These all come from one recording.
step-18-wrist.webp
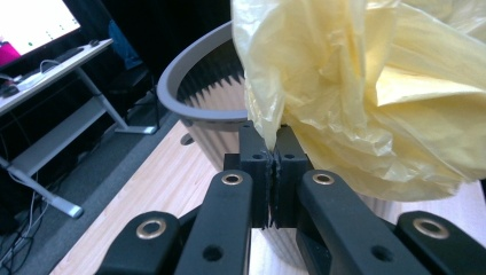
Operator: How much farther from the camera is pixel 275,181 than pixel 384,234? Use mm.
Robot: About 32 mm
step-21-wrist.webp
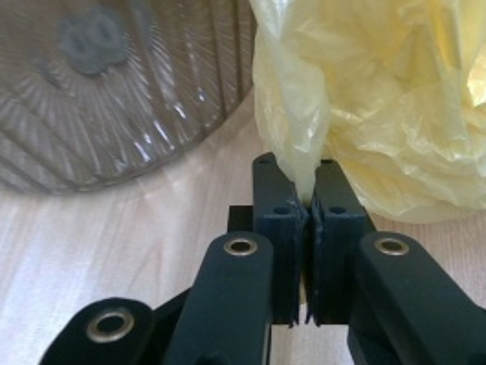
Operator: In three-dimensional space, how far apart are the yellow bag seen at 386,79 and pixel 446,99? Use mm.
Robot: About 15 mm
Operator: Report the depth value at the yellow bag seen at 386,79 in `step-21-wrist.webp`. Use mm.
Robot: About 98 mm
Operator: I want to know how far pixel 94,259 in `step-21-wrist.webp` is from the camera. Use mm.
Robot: About 146 mm
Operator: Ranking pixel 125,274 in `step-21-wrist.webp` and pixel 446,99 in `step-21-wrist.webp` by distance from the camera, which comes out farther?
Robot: Pixel 125,274 in `step-21-wrist.webp`
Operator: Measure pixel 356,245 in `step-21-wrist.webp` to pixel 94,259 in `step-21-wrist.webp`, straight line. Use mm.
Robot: About 101 mm
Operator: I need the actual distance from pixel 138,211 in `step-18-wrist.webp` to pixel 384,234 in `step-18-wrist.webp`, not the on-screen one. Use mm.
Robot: About 490 mm
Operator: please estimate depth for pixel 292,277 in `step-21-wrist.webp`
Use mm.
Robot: About 84 mm
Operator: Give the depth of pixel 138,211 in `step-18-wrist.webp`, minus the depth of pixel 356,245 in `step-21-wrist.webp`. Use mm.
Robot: 389 mm
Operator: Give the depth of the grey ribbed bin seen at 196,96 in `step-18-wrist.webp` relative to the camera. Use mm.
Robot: About 254 mm
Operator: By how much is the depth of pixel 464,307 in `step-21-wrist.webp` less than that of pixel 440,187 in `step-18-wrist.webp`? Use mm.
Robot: 55 mm
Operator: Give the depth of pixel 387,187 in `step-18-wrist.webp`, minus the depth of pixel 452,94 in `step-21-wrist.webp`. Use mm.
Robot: 29 mm
